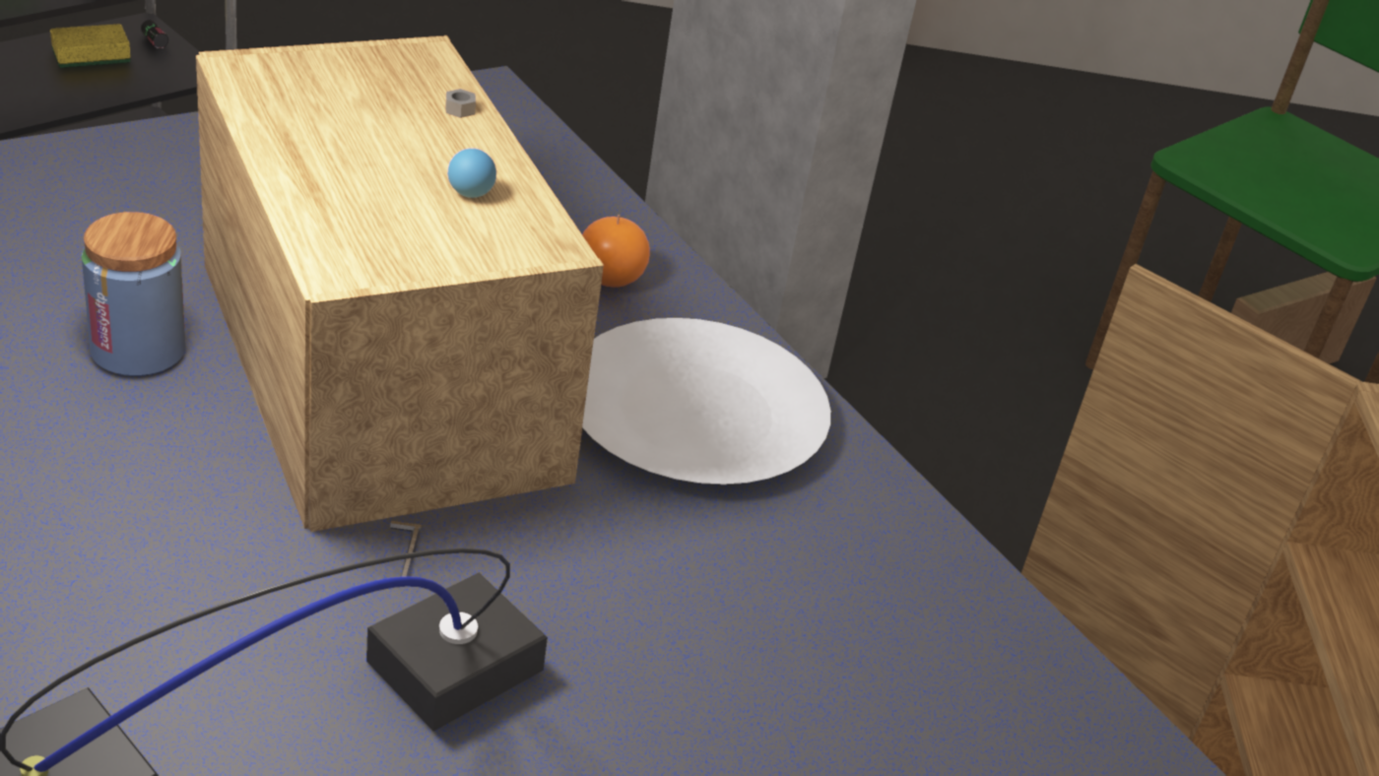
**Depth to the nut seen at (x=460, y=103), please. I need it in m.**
approx. 1.5 meters

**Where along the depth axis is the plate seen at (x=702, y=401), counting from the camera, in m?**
approx. 1.6 meters

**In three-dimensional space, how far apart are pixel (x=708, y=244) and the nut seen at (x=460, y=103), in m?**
approx. 1.6 meters

